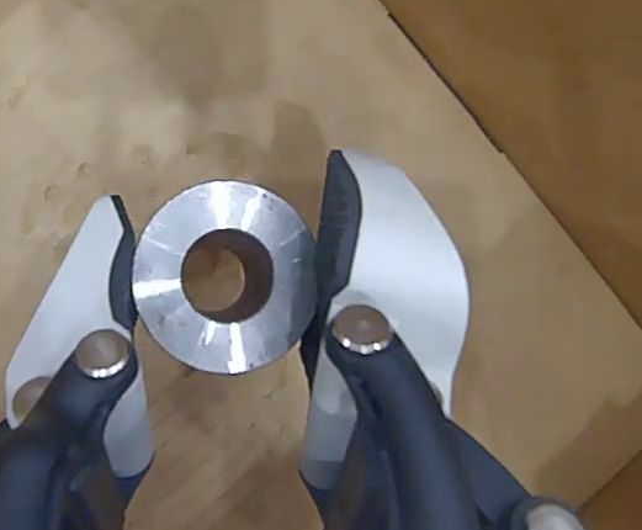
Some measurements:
> How far is pixel (487,369) from me, looking through this camera in millimetres? Tell me briefly.
Estimated at 212 mm.
> Say how far pixel (508,361) is from the box floor at pixel (35,40). Give it in millimetres. Tell me briefly.
roughly 184 mm
> Which sits in front relative to the camera, the box floor at pixel (35,40) or pixel (508,361)? Tell me briefly.
Pretty sure it's the box floor at pixel (35,40).
